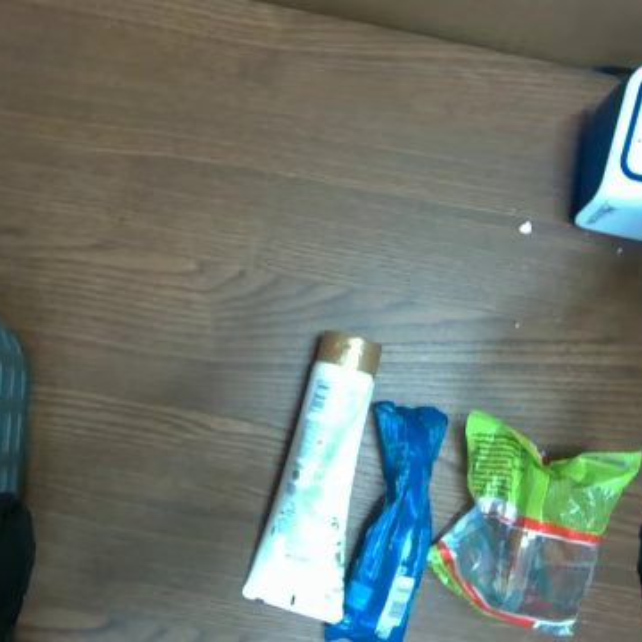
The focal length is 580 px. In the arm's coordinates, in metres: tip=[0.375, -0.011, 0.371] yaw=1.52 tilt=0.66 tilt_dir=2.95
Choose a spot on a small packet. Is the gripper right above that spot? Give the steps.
Small packet: pixel (512, 559)
Going straight down, the gripper lands at: (271, 453)
Offset right in the image ≈ 0.177 m
Offset up in the image ≈ -0.072 m
Image right, in the arm's axes = (cos(yaw), sin(yaw)) = (cos(1.52), sin(1.52)) = (0.051, 0.999)
Image up, in the arm's axes = (-sin(yaw), cos(yaw)) = (-0.999, 0.051)
Move = offset right * image right + offset up * image up = 0.177 * (0.051, 0.999) + (-0.072) * (-0.999, 0.051) = (0.081, 0.173) m
Target = tip + move = (0.375, -0.011) + (0.081, 0.173) = (0.456, 0.162) m
Distance to move = sqrt(0.081^2 + 0.173^2) = 0.191 m
Lined up (within 0.02 m)? 0.191 >= 0.02, so no
